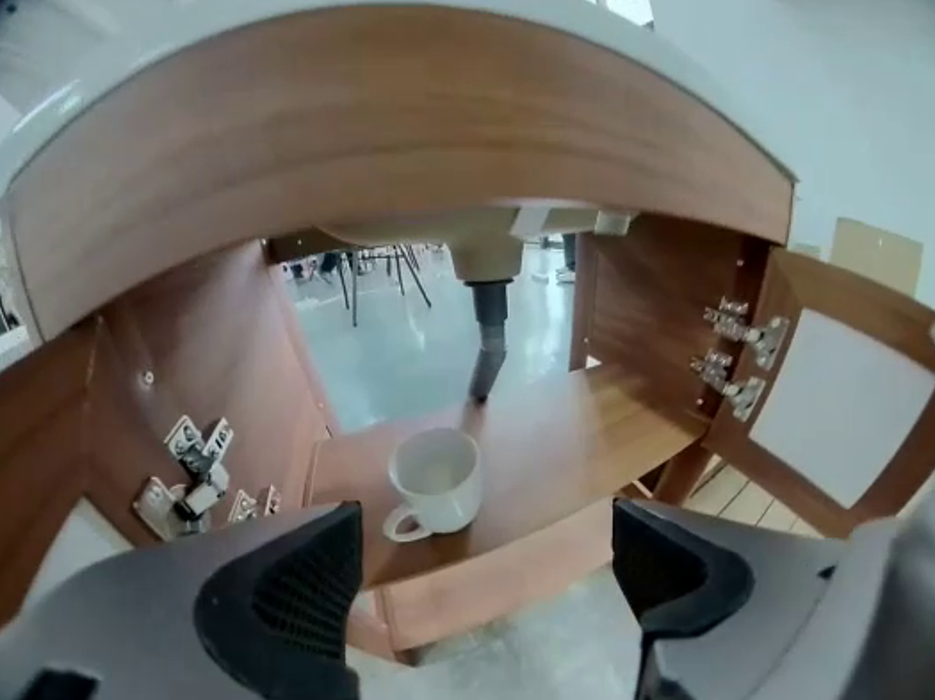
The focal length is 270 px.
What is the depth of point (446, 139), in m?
0.065
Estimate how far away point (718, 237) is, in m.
0.258
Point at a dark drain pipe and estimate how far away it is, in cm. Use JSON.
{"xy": [488, 339], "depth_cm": 30.6}
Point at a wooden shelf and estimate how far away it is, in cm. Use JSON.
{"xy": [590, 437], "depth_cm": 33.2}
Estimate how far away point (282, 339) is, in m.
0.316
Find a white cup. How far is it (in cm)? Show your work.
Pixel: (435, 483)
Edges: (434, 428), (434, 533)
Span in the image = 533 - 428 = 105 px
Physical span ≈ 9.3 cm
Depth = focal length × physical span / span in the image = 270 × 9.3 / 105 = 23.9 cm
